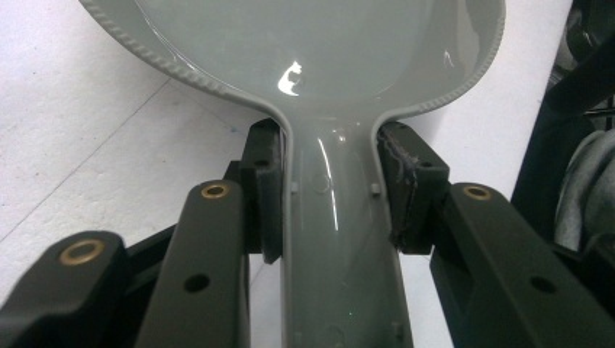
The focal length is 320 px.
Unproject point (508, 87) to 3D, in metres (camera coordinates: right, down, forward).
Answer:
(0.142, -0.061, 0.221)

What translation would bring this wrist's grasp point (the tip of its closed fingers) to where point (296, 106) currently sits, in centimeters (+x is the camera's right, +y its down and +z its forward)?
(-0.9, -2.2, 1.5)

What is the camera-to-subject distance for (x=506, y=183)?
0.193 metres

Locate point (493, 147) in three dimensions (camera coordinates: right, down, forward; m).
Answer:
(0.119, -0.017, 0.200)

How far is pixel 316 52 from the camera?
0.472 ft

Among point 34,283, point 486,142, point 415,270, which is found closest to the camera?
point 34,283

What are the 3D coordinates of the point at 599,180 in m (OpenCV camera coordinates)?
(0.244, 0.005, 0.262)

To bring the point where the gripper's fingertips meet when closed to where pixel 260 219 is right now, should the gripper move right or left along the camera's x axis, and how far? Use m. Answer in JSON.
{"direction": "left", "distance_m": 0.017}

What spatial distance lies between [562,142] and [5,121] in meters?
0.426

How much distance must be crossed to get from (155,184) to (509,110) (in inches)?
8.83

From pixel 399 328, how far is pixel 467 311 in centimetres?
1.9

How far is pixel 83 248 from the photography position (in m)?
0.060

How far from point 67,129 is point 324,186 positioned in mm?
125

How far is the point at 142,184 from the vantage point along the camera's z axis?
0.143 m

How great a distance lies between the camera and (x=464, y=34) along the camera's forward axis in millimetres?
148

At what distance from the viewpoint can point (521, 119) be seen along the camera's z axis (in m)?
0.214

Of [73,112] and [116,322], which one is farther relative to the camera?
[73,112]

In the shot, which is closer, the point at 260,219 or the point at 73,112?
the point at 260,219

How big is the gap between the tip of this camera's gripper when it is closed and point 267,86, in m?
0.047

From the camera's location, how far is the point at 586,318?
4.8 centimetres

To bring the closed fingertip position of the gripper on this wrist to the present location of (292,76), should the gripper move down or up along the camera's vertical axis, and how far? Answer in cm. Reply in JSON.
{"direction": "up", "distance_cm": 3.8}

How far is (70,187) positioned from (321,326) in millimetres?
124

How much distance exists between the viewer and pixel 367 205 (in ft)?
0.309

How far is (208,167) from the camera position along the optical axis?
153 mm

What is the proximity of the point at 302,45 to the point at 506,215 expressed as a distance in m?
0.110

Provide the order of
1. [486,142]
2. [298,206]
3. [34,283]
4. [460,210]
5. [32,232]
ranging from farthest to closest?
[486,142] → [32,232] → [298,206] → [460,210] → [34,283]
